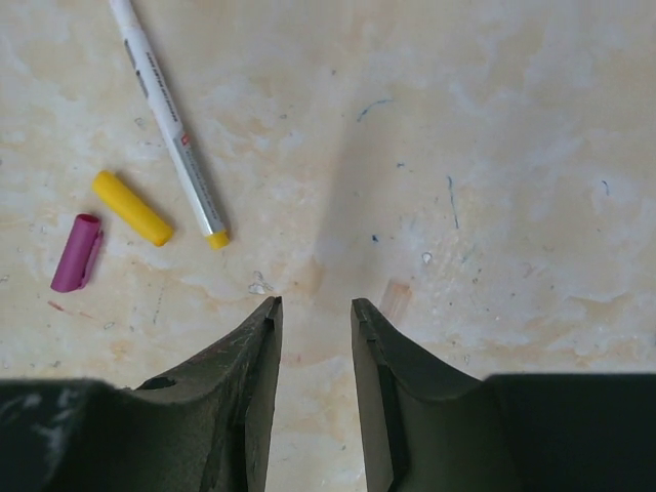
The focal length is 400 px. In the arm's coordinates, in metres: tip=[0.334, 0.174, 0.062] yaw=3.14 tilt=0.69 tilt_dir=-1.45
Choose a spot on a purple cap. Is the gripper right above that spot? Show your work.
Purple cap: pixel (83, 245)
Going straight down, the gripper lands at: (328, 272)
Error right in the image ≈ -0.119 m
Error up in the image ≈ 0.012 m
Image right, in the arm's axes = (cos(yaw), sin(yaw)) = (cos(3.14), sin(3.14)) = (-1.000, 0.002)
Image up, in the arm's axes = (-sin(yaw), cos(yaw)) = (-0.002, -1.000)
Move = error right × image right + error up × image up = -0.119 × (-1.000, 0.002) + 0.012 × (-0.002, -1.000) = (0.119, -0.012) m
New position = tip + move = (0.334, 0.174) + (0.119, -0.012) = (0.453, 0.162) m
Length of the move = √(0.119² + (-0.012)²) = 0.120 m
Lined up (within 0.02 m)? 0.120 ≥ 0.02, so no
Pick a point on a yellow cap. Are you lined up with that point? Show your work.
Yellow cap: pixel (113, 192)
Going straight down, the gripper lands at: (328, 272)
Error right in the image ≈ -0.100 m
Error up in the image ≈ 0.039 m
Image right, in the arm's axes = (cos(yaw), sin(yaw)) = (cos(3.14), sin(3.14)) = (-1.000, 0.002)
Image up, in the arm's axes = (-sin(yaw), cos(yaw)) = (-0.002, -1.000)
Move = error right × image right + error up × image up = -0.100 × (-1.000, 0.002) + 0.039 × (-0.002, -1.000) = (0.100, -0.039) m
New position = tip + move = (0.334, 0.174) + (0.100, -0.039) = (0.434, 0.135) m
Length of the move = √(0.100² + (-0.039)²) = 0.107 m
Lined up (within 0.02 m)? 0.107 ≥ 0.02, so no
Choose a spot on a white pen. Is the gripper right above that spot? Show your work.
White pen: pixel (139, 51)
Going straight down, the gripper lands at: (328, 272)
Error right in the image ≈ -0.084 m
Error up in the image ≈ 0.100 m
Image right, in the arm's axes = (cos(yaw), sin(yaw)) = (cos(3.14), sin(3.14)) = (-1.000, 0.002)
Image up, in the arm's axes = (-sin(yaw), cos(yaw)) = (-0.002, -1.000)
Move = error right × image right + error up × image up = -0.084 × (-1.000, 0.002) + 0.100 × (-0.002, -1.000) = (0.084, -0.100) m
New position = tip + move = (0.334, 0.174) + (0.084, -0.100) = (0.418, 0.074) m
Length of the move = √(0.084² + (-0.100)²) = 0.131 m
Lined up (within 0.02 m)? 0.131 ≥ 0.02, so no
